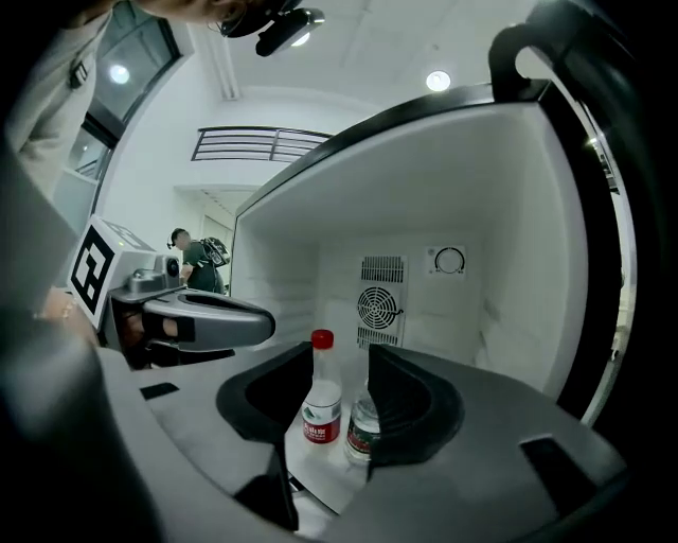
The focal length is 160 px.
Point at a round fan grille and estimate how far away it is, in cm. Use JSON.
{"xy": [377, 310], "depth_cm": 27.9}
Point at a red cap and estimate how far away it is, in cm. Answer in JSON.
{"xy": [321, 338], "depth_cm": 20.1}
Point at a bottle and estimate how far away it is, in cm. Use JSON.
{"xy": [321, 407], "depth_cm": 18.1}
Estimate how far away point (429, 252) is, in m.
0.236
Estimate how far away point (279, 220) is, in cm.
23.5
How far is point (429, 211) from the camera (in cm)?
16.1
